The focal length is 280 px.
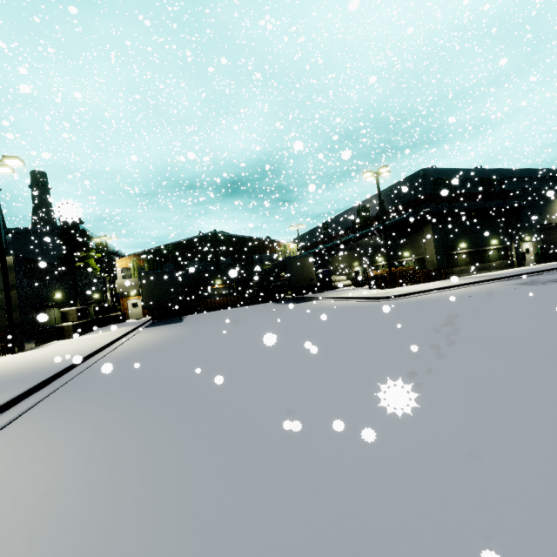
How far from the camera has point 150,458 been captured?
352cm

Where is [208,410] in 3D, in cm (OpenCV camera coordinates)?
(-119, 223, 471)

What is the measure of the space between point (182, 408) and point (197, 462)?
1811 mm

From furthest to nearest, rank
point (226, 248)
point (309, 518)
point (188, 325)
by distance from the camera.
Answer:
1. point (226, 248)
2. point (188, 325)
3. point (309, 518)

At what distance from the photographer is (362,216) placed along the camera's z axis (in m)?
36.6

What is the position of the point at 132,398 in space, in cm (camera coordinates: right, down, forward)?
(-306, 251, 584)

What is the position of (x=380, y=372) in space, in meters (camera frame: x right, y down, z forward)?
(1.97, 1.82, 5.37)

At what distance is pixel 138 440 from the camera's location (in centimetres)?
399

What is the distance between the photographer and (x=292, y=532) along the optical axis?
221 centimetres

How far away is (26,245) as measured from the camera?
44406 mm

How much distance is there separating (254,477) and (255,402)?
1.88 metres

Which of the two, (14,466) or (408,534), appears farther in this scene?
(14,466)

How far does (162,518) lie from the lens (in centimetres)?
253

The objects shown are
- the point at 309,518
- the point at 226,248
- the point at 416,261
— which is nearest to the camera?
the point at 309,518

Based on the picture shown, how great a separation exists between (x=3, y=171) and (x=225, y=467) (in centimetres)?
2006

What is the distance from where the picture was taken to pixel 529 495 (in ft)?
7.39

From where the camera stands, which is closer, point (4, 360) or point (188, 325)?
point (4, 360)

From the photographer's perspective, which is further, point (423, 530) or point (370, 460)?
point (370, 460)

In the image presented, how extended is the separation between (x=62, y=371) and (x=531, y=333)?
42.0 ft

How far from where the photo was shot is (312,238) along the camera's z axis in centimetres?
5256

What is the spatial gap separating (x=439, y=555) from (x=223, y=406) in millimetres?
3575

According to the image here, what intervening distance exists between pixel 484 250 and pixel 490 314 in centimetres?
2502

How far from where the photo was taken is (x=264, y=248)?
1576 inches
